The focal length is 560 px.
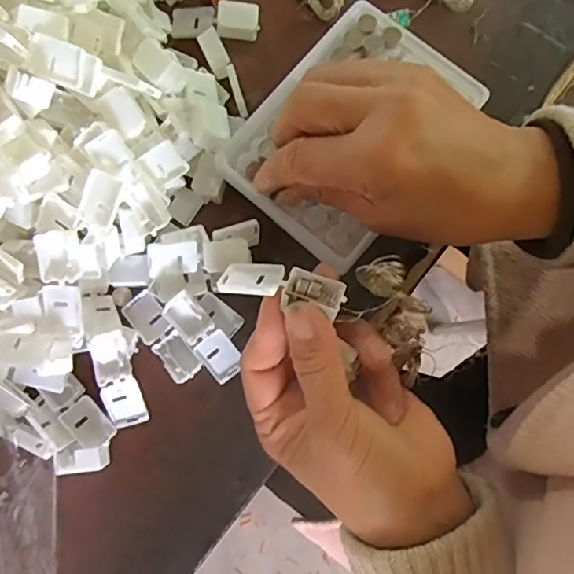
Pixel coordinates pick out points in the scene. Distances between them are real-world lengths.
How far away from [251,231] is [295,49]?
12.4 centimetres

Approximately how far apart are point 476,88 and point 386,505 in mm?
226

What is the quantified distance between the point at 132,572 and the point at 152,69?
0.271 meters

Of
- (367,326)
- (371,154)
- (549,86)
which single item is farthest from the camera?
(549,86)

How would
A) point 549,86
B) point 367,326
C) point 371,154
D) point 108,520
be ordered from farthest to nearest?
point 549,86 > point 108,520 > point 367,326 > point 371,154

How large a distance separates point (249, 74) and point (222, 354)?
0.577ft

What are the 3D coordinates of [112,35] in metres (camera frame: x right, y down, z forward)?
(-0.094, -0.135, 0.302)

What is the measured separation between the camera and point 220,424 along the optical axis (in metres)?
0.315

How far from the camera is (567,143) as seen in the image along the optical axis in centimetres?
25.2

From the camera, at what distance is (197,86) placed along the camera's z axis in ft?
1.083

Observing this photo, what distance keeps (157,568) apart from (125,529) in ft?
0.089

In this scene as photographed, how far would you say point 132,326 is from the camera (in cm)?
31.9

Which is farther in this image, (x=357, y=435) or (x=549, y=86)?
(x=549, y=86)

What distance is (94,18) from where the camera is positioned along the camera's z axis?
301 millimetres

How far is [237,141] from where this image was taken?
31.0 centimetres

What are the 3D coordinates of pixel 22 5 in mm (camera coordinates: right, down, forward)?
(-129, -138, 275)

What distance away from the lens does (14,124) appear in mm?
275

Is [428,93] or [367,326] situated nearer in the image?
[428,93]

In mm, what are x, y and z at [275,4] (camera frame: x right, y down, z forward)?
(-7, -181, 360)

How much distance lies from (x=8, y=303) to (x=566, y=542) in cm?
27.7

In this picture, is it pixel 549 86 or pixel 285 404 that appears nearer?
pixel 285 404

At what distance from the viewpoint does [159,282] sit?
1.036 ft

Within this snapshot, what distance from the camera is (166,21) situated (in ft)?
1.132
